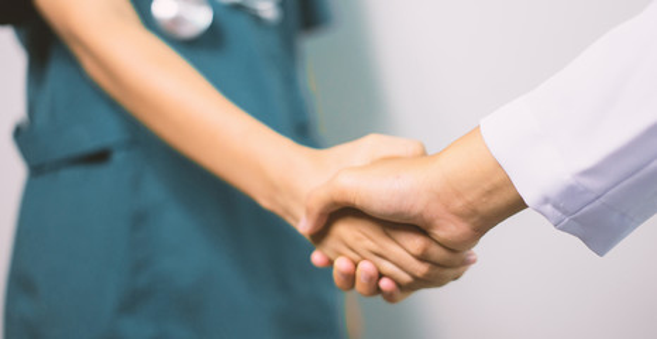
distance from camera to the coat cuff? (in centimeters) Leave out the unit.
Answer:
49.7
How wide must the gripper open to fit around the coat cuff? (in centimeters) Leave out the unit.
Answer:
13.5
